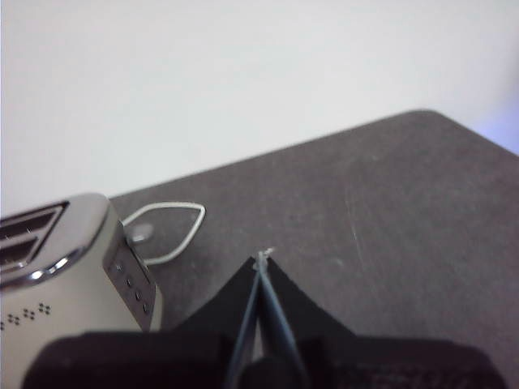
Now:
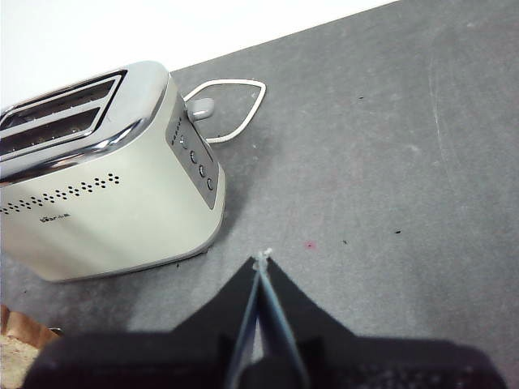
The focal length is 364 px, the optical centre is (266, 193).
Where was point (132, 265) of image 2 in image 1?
out of view
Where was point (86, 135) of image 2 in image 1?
[21, 266]
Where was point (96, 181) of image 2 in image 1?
[25, 312]
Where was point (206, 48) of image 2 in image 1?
[149, 175]
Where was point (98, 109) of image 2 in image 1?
[36, 239]
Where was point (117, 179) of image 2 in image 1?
[47, 309]
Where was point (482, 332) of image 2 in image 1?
out of view
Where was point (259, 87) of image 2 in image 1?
[199, 210]
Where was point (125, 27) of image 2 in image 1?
[70, 158]
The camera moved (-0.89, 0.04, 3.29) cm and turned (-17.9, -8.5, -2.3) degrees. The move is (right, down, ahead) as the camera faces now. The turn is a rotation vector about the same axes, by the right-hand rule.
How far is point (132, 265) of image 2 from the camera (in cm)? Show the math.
Same point in image 1: out of view, so can't triangulate
Depth ≈ 41.1 cm
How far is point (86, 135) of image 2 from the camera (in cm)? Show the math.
Same point in image 1: (21, 266)
Lens distortion: small
Corrected for the turn = (21, 266) rotated by (17.9, 8.5, 2.3) degrees = (94, 142)
Shift in x = 94 - 86 = 8 px, too small to triangulate
Depth ≈ 31.2 cm
